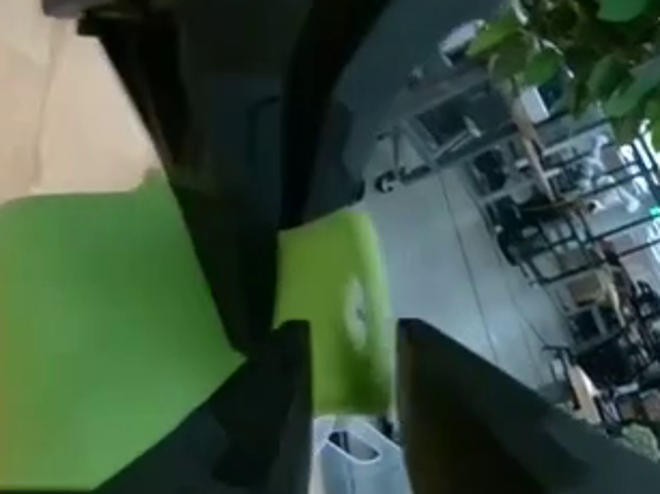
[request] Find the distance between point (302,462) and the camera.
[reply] 8.1 centimetres
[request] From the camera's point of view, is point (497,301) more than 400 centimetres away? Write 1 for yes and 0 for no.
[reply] 1
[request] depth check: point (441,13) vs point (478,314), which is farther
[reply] Point (478,314)
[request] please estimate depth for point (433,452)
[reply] 8.7 centimetres
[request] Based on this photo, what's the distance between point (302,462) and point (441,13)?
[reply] 8.2 centimetres
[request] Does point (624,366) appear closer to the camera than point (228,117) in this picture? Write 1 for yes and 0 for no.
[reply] 0
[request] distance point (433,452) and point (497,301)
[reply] 485.0 centimetres
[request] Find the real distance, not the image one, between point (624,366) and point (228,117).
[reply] 471.0 centimetres
